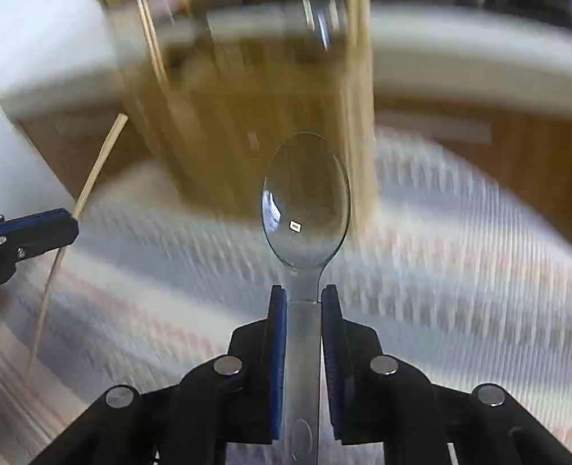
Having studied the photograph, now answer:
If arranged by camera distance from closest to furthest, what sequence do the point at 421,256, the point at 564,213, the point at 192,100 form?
the point at 192,100 < the point at 421,256 < the point at 564,213

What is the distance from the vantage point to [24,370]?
273mm

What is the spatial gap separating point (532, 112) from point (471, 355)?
0.252m

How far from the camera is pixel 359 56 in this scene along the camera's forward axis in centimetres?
18.6

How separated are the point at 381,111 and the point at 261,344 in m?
0.308

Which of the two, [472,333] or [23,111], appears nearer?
[472,333]

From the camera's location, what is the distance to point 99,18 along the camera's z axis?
0.589m

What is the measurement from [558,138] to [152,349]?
46.2 centimetres

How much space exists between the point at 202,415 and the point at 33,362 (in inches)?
13.42

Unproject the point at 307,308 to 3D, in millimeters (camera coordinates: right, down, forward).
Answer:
(8, 28, 127)

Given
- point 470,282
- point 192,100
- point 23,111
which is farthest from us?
point 23,111

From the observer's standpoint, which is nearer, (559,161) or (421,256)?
(421,256)

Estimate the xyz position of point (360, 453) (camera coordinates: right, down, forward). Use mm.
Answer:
(47, 146, 193)

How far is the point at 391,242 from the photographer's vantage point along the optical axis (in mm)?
275

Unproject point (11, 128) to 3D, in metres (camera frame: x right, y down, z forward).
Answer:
(-0.537, -0.190, 0.497)

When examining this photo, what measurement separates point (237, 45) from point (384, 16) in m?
0.167

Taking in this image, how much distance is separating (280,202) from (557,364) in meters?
0.231

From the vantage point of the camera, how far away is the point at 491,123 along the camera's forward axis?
30.8 centimetres

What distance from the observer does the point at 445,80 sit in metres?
0.273

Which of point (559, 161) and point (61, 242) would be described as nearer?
point (61, 242)

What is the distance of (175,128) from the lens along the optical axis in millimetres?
248

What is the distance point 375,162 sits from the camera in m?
0.325

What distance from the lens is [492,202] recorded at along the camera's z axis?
0.271m
